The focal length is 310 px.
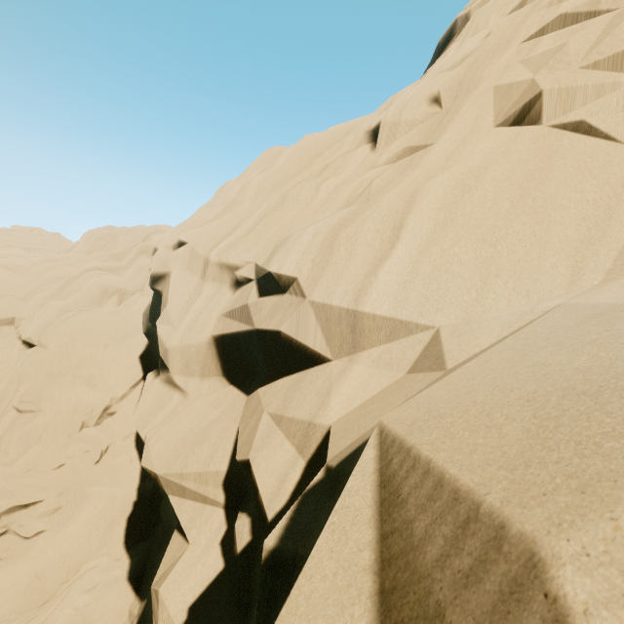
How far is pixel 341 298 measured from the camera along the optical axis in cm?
330

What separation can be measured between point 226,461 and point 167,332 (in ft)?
10.6

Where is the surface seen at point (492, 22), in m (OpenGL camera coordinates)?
(4.75, 7.59, -8.20)

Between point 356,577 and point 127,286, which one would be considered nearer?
point 356,577

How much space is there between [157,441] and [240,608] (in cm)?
279

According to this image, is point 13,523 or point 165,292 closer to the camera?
point 165,292

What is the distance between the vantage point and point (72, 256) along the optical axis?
17547 mm

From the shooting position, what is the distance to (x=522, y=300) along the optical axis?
2.53 meters

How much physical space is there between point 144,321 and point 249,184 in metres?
7.89

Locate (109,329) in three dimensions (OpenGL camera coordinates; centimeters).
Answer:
(-936, -79, -1444)

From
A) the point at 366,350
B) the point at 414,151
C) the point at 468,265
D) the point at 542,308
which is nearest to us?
the point at 542,308

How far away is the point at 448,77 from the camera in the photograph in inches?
221

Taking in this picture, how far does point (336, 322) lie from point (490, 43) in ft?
19.8

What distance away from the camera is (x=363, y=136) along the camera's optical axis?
268 inches

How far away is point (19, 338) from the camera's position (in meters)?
14.9

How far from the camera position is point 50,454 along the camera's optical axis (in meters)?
12.2

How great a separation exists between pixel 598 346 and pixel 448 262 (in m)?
2.14

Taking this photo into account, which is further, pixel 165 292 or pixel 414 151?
pixel 165 292

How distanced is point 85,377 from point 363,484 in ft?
52.2

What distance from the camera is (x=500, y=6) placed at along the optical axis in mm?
8195

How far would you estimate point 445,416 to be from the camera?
3.21ft

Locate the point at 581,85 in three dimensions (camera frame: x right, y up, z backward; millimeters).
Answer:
(2985, 2510, -3455)

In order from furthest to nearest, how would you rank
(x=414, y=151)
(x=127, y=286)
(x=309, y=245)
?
1. (x=127, y=286)
2. (x=414, y=151)
3. (x=309, y=245)
